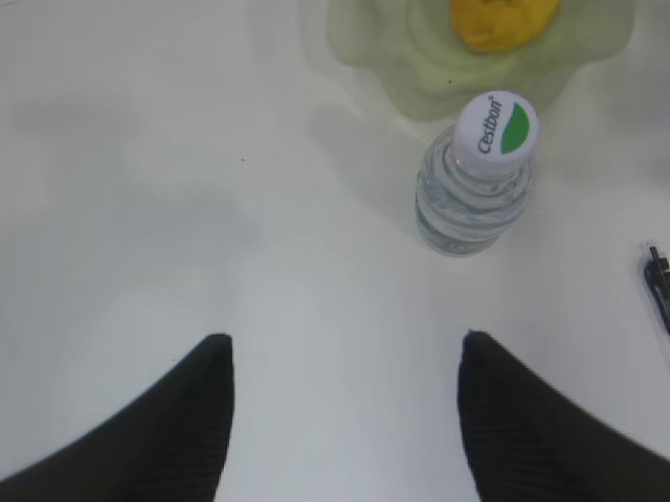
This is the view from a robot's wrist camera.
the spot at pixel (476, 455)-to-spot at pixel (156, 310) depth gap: 29.2 centimeters
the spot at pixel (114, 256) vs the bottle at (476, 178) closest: the bottle at (476, 178)
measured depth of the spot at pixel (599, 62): 38.1 centimeters
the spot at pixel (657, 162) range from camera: 36.3 centimeters
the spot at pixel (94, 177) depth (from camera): 42.7 centimeters
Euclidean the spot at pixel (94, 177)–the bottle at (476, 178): 33.2 centimeters
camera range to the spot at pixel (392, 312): 37.2 centimeters
